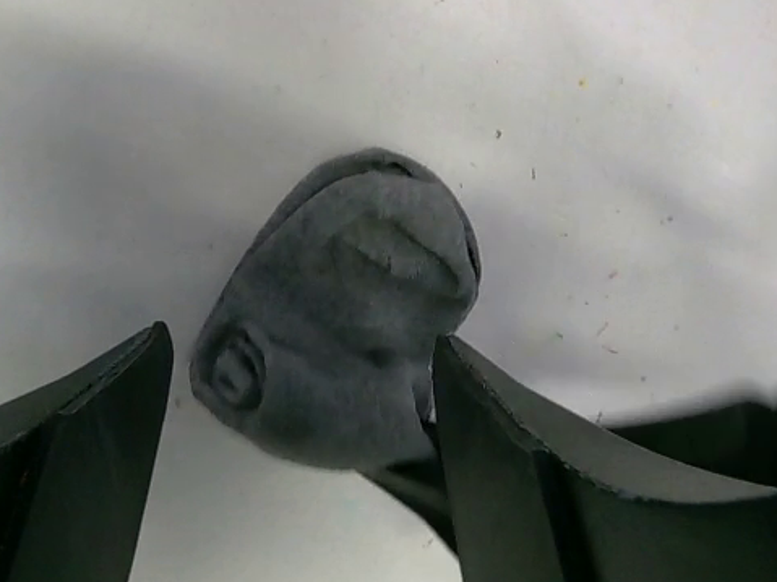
- What's the sideways correction so the jaws line up with the grey sock at (338, 302)?
- Right 0.009 m.
- I need the approach-axis distance from the fingertips to the grey sock at (338, 302).
- ~0.042 m.
